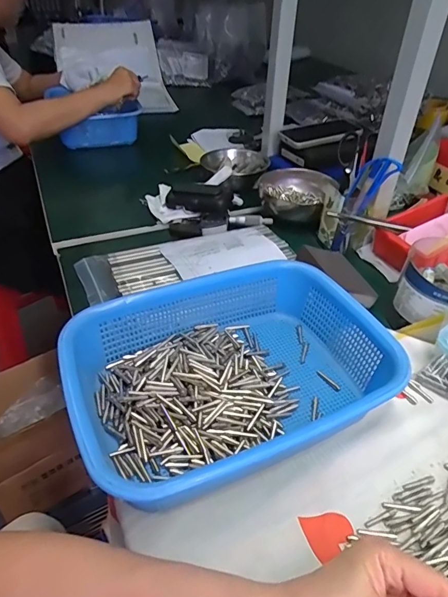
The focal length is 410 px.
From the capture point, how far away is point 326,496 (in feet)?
1.123

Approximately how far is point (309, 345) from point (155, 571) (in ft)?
0.926

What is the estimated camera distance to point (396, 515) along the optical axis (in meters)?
0.333

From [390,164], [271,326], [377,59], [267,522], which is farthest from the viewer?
[377,59]

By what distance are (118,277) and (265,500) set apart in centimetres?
31.8

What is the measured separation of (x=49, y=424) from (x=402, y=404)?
593 millimetres

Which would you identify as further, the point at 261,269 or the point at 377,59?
the point at 377,59

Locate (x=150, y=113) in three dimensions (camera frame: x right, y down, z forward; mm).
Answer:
(-192, -486, 1089)

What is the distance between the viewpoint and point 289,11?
2.171 ft

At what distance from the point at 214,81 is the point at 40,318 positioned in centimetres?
105.4

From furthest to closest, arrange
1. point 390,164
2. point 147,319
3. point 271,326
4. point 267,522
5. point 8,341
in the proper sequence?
point 8,341 > point 390,164 > point 271,326 > point 147,319 > point 267,522

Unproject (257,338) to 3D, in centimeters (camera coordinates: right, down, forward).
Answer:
(3.8, 4.6, 47.7)

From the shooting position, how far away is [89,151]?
3.051ft

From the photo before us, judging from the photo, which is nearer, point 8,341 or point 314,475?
point 314,475

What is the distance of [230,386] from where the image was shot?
0.406 meters

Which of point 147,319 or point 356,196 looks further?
point 356,196

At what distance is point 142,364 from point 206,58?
1.316 metres

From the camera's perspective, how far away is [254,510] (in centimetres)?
33.1

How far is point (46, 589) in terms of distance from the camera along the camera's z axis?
0.254 m

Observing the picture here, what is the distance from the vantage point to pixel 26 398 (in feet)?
2.752

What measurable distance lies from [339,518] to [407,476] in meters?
0.076

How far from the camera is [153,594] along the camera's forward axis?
0.247m

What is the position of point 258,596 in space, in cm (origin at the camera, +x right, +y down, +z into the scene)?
(2.0, 17.0, 23.7)
